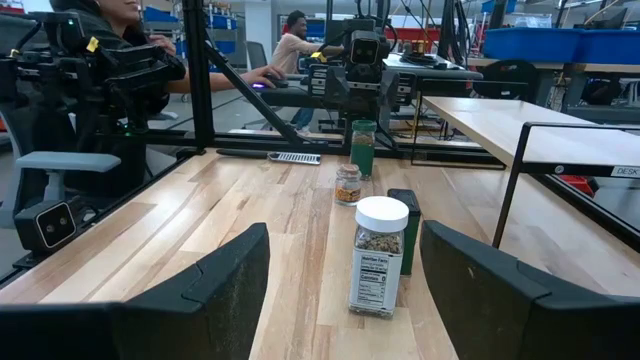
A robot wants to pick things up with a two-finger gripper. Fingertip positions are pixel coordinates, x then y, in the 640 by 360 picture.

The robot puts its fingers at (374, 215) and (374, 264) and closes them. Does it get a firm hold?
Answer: Yes

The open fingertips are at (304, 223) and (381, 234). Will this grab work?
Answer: No

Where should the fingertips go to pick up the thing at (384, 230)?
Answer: [[342, 232], [416, 243]]

